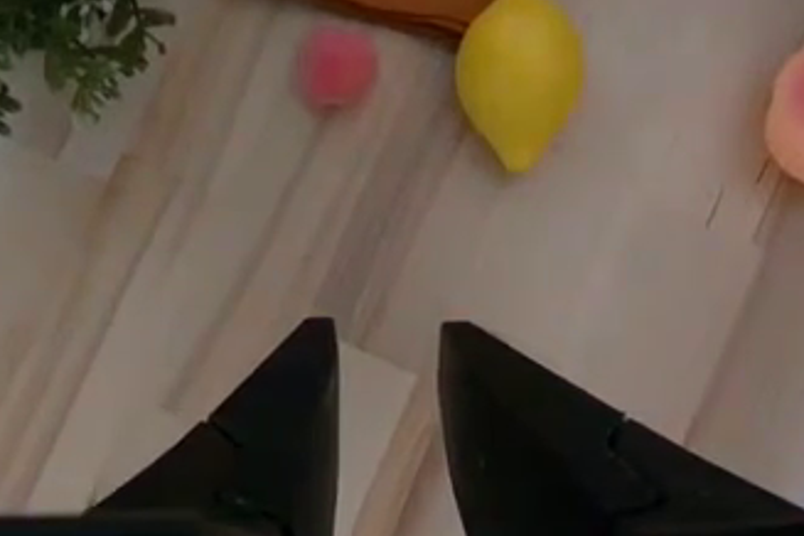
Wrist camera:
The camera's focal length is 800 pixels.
- L/R offset from the fingertips to the small yellow plastic lemon: 5 cm right
- distance, fingertips to the small pink ball: 19 cm
- the small yellow plastic lemon distance along gripper axis: 17 cm
- the small yellow plastic lemon vertical offset from gripper line, tool frame: 2 cm up
